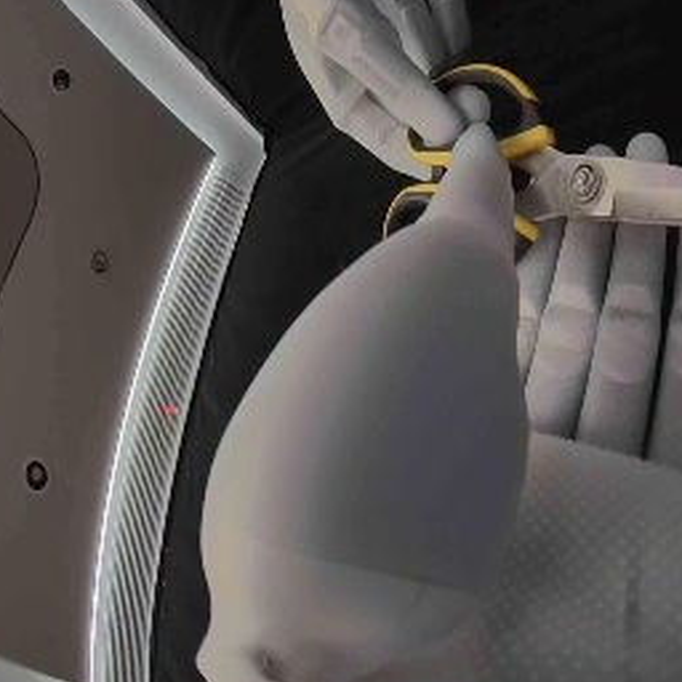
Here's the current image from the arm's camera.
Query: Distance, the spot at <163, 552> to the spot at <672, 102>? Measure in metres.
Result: 1.659
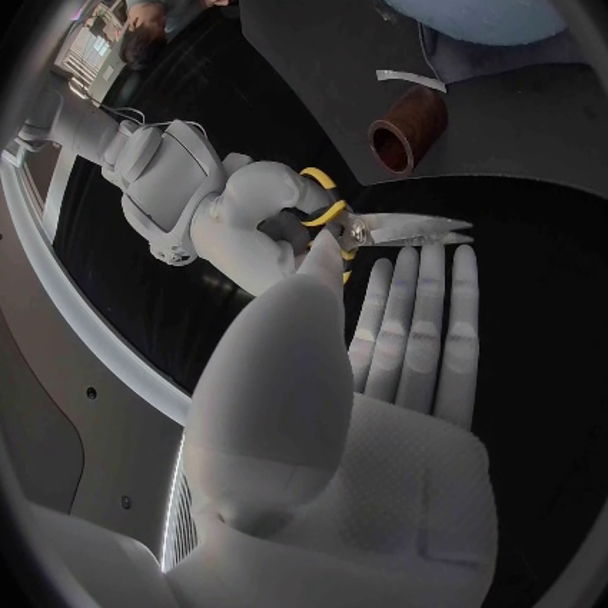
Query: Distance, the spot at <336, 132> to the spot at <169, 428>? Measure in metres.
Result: 1.513
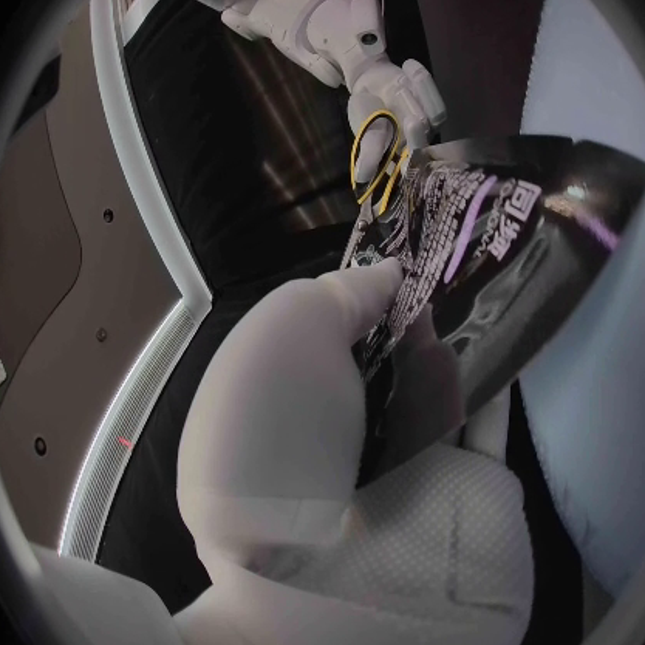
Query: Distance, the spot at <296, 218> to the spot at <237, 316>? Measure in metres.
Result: 0.593
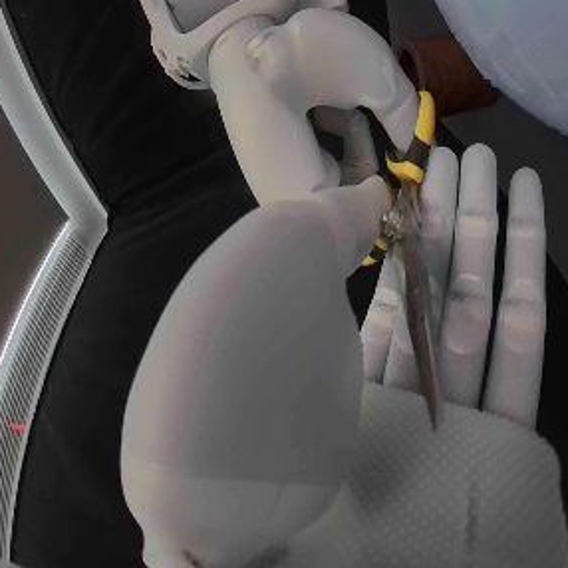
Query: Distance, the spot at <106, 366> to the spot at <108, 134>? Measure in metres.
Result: 0.846
